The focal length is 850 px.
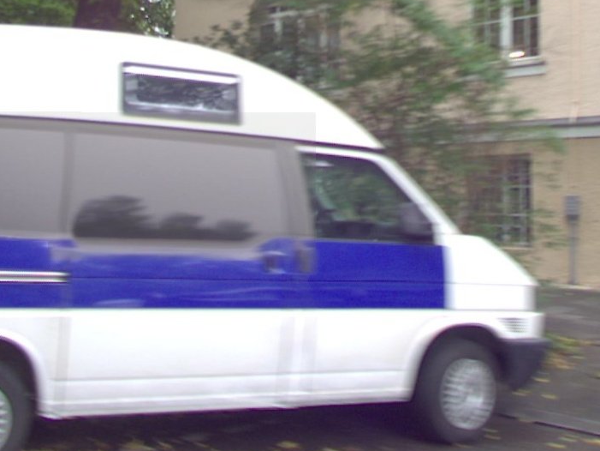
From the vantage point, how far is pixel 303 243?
496cm

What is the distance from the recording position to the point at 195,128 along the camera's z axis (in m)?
4.84

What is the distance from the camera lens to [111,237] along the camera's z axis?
4.56 meters

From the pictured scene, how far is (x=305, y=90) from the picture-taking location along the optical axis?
5.20m

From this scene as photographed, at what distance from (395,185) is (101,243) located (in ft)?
6.12

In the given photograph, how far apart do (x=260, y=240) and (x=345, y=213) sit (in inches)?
22.8

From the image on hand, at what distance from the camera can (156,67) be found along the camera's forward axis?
486cm

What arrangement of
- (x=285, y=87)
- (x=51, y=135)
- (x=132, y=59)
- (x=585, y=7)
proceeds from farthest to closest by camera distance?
(x=585, y=7) > (x=285, y=87) > (x=132, y=59) > (x=51, y=135)

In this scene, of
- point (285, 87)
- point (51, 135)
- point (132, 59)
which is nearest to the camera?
point (51, 135)

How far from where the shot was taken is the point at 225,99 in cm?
583

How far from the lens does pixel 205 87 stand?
19.7 ft

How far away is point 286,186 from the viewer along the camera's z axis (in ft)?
16.4

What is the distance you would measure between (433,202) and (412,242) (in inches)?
12.5

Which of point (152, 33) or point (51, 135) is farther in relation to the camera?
point (152, 33)

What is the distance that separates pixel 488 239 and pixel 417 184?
61cm

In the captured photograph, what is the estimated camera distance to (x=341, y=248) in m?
5.05

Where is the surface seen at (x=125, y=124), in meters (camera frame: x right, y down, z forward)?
(-0.97, -0.54, 4.71)

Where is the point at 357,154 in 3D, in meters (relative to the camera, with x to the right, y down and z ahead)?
(0.35, -0.43, 5.25)

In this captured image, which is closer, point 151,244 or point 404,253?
point 151,244

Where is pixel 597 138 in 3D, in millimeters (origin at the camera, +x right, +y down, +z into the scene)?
(4457, -1267, 12697)

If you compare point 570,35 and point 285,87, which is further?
point 570,35

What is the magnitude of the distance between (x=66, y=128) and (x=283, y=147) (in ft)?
4.08

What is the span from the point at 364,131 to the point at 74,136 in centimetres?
177
